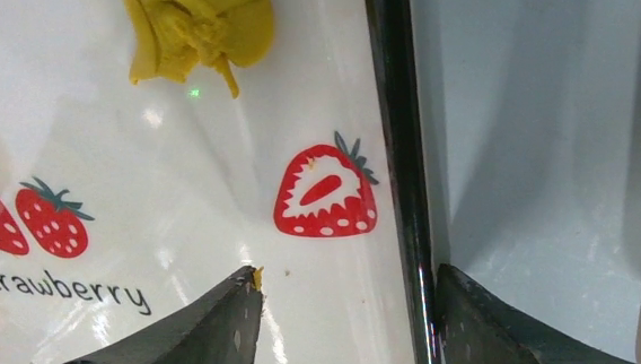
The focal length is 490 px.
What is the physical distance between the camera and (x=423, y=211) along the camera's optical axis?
0.13 meters

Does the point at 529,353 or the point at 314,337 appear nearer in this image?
the point at 529,353

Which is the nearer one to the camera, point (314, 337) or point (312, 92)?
point (312, 92)

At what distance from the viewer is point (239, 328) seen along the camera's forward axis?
11.6cm

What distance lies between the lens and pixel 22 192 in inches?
7.43

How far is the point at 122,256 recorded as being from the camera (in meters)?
0.19

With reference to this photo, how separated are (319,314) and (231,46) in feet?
0.31

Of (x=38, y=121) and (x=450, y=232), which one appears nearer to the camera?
(x=450, y=232)

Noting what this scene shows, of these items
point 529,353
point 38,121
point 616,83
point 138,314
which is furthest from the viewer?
point 138,314

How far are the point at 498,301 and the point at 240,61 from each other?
8.1 centimetres

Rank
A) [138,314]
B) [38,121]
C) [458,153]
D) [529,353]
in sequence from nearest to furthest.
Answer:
[529,353] → [458,153] → [38,121] → [138,314]

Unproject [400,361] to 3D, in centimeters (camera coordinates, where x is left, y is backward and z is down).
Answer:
(-2.8, -16.2, 6.2)

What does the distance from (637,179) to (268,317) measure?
0.13m

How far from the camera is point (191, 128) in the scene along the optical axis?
0.14 metres

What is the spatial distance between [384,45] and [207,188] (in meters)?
0.07

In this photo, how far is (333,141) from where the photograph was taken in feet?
0.41

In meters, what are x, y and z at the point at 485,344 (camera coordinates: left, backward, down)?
(-0.032, -0.091, 0.032)

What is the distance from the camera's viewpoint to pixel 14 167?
181mm

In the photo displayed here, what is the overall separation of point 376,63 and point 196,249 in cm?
9.6

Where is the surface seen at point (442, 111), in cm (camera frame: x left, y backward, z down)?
(-2.9, -11.3, -1.6)

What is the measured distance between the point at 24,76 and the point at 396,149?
114 mm

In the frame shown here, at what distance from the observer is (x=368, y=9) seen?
10.3cm

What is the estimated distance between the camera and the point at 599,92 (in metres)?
0.10
